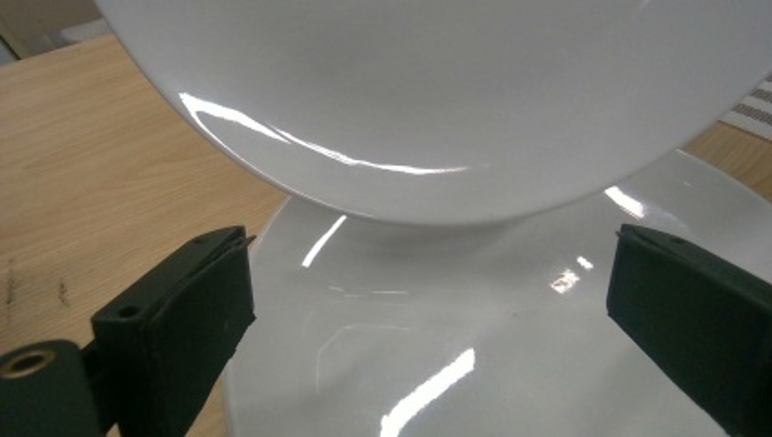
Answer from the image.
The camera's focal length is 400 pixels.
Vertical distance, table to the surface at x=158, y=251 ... 0.00 meters
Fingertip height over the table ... 0.05 meters
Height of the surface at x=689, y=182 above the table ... 0.02 meters
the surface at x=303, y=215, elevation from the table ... 0.02 meters
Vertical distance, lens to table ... 0.14 meters
